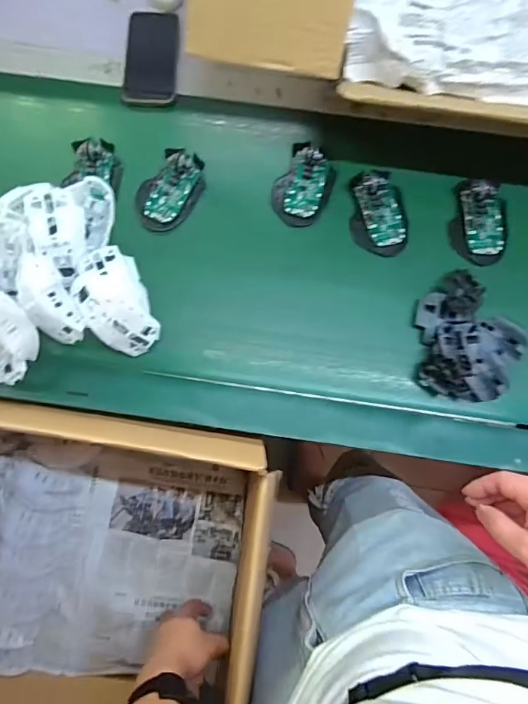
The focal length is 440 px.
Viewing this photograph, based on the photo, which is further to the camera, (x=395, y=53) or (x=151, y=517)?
(x=151, y=517)

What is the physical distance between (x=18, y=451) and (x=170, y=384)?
316 mm

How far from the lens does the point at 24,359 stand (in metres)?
0.471

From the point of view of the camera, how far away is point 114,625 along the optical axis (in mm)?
660

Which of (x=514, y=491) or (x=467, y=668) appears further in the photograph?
(x=514, y=491)

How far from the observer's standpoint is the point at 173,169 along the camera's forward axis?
56.8 centimetres

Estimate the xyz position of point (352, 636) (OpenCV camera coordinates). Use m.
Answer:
(0.079, 0.257, 0.410)

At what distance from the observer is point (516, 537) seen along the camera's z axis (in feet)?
1.358

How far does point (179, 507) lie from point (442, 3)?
737 millimetres

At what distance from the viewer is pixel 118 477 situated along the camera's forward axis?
71.0 cm

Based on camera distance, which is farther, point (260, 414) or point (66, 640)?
point (66, 640)

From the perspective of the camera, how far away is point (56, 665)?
632mm

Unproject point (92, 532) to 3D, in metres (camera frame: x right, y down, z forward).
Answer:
(-0.276, 0.288, 0.683)

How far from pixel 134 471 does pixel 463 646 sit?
0.513 metres

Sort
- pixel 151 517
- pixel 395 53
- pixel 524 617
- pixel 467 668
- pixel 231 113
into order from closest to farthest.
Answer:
pixel 467 668, pixel 524 617, pixel 395 53, pixel 231 113, pixel 151 517

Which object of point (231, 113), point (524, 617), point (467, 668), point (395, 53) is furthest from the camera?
point (231, 113)

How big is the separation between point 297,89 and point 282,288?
0.282 metres

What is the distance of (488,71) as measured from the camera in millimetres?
523

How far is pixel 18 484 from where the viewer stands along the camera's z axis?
2.089ft

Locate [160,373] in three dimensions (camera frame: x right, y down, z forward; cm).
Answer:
(-13.2, 2.6, 54.4)

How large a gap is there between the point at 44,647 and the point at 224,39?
2.770 ft

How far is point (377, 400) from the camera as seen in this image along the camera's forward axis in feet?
1.822

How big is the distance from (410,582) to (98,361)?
43.2 centimetres
